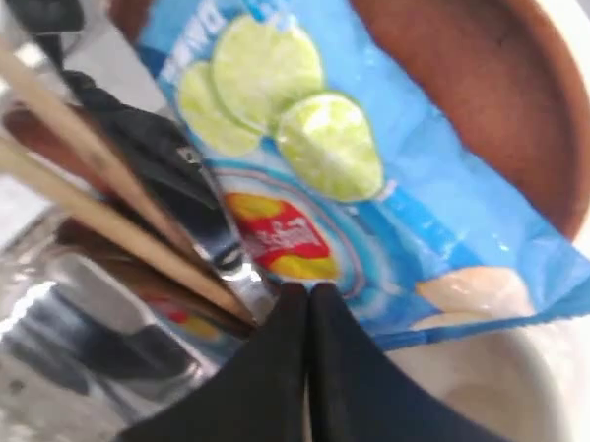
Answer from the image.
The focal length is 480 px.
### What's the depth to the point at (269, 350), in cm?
8.5

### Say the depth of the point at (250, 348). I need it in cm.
8.6

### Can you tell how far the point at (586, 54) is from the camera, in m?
0.320

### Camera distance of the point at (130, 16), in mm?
112

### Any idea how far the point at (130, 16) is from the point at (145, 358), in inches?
3.7

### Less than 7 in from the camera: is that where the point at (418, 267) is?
yes

